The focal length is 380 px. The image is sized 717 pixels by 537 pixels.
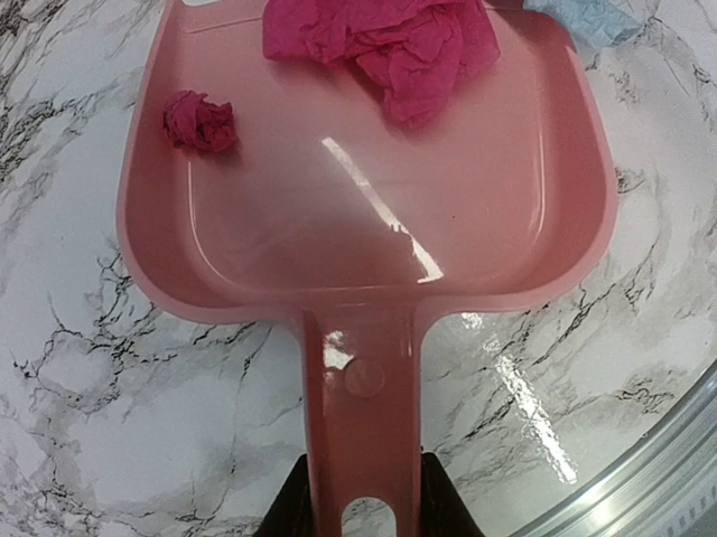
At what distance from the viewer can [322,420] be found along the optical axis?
8.0cm

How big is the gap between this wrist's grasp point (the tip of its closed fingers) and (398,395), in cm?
3.0

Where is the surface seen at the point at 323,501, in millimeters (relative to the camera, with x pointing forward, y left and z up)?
(78, 10, -53)

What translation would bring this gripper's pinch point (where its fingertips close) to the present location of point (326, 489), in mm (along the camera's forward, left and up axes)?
(-15, 10, 3)

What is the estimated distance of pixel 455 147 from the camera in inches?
4.48

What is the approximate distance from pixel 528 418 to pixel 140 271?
0.491ft

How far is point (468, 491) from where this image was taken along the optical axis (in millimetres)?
145

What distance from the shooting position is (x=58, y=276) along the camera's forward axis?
5.17 inches

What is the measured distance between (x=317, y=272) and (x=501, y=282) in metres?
0.056

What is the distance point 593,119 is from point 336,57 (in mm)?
77

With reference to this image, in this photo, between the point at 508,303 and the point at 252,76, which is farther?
the point at 252,76

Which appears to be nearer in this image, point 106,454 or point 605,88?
point 605,88

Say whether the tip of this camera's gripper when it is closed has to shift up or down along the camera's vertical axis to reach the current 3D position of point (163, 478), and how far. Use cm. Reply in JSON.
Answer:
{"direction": "down", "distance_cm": 4.3}

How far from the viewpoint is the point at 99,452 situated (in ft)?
0.473

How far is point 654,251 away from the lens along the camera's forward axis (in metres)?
0.130

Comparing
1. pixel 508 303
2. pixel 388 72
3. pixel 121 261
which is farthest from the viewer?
pixel 121 261

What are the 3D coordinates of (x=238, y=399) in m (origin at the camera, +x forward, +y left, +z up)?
(0.138, 0.050, -0.049)

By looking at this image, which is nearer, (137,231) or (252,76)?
(137,231)

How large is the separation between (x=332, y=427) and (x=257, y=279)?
5.5 centimetres

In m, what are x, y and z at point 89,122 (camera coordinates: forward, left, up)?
(0.122, 0.117, 0.065)

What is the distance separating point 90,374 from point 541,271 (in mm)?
185

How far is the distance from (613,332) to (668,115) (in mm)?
102

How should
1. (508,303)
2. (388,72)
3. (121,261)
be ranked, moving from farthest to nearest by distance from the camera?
(121,261) → (388,72) → (508,303)

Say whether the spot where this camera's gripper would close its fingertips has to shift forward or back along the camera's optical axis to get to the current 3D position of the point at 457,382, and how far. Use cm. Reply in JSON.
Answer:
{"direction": "forward", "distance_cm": 4.4}

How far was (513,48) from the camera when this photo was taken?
0.365 feet

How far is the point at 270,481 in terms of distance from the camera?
0.473ft

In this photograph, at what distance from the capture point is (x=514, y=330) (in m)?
0.134
